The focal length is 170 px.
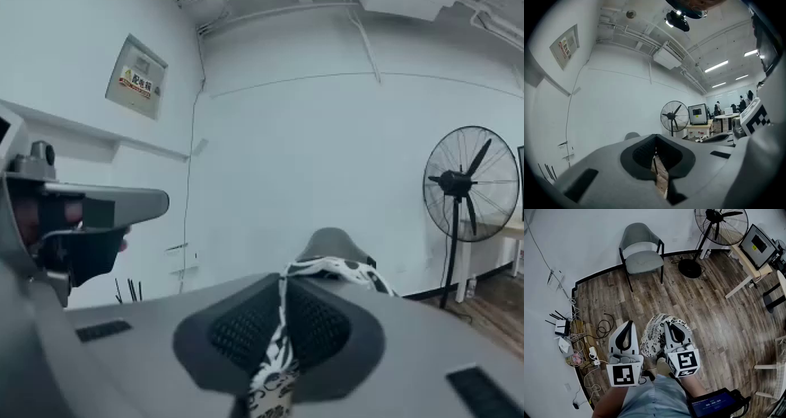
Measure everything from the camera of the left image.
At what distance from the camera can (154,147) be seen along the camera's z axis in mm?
1202

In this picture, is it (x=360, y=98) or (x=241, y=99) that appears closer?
(x=360, y=98)

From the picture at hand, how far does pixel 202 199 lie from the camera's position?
1.643 m

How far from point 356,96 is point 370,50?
0.590m

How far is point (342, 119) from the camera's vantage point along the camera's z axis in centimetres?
123.2

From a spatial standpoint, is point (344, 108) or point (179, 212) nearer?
point (344, 108)

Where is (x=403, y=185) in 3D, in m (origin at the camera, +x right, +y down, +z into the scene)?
(1.177, -0.172, 1.135)

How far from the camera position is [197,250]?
1.677m

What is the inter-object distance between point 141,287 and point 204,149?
51.95 inches

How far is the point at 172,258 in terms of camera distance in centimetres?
139.7

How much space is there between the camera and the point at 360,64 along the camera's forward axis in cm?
111.8

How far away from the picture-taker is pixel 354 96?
1180mm

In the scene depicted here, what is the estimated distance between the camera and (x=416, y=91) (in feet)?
3.254

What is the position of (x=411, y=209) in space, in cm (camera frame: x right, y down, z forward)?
(124.9, 4.3, 113.0)

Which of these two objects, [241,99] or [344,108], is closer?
[344,108]

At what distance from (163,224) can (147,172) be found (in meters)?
0.436

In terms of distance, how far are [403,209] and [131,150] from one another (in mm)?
2182

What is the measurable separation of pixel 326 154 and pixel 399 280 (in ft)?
4.242

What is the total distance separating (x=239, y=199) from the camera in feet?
5.036

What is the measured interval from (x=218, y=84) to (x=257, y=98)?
51.9 centimetres

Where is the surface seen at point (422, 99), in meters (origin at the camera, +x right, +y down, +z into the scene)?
(1.479, -0.993, 0.986)
